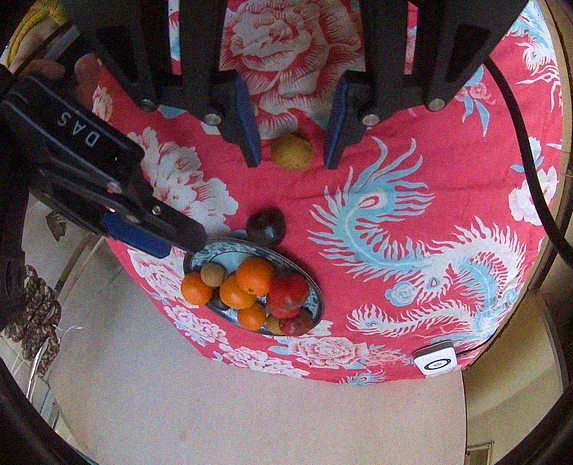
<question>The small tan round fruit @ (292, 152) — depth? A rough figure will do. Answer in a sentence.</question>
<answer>From the viewpoint of this photo, the small tan round fruit @ (292, 152) is 116 mm away.</answer>
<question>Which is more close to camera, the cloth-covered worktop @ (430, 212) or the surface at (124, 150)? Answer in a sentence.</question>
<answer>Comparing the cloth-covered worktop @ (430, 212) and the surface at (124, 150), the smaller distance from the camera belongs to the surface at (124, 150).</answer>
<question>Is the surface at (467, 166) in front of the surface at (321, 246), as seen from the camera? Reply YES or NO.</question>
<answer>YES.</answer>
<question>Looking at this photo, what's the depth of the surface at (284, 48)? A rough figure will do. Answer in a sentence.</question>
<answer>The depth at the surface at (284, 48) is 96 mm.</answer>
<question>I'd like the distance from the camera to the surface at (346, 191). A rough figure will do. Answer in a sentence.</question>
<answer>The surface at (346, 191) sits 140 mm from the camera.</answer>
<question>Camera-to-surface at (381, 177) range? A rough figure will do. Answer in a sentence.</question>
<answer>From the viewpoint of this photo, the surface at (381, 177) is 129 mm away.</answer>
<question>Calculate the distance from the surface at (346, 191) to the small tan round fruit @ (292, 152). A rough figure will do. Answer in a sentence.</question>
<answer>The vector from the surface at (346, 191) to the small tan round fruit @ (292, 152) has a length of 47 mm.</answer>
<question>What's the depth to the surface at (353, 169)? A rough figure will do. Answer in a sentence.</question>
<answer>The picture puts the surface at (353, 169) at a depth of 131 mm.</answer>
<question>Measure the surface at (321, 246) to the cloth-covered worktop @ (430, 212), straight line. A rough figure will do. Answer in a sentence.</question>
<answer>distance from the surface at (321, 246) to the cloth-covered worktop @ (430, 212) is roughly 86 mm</answer>
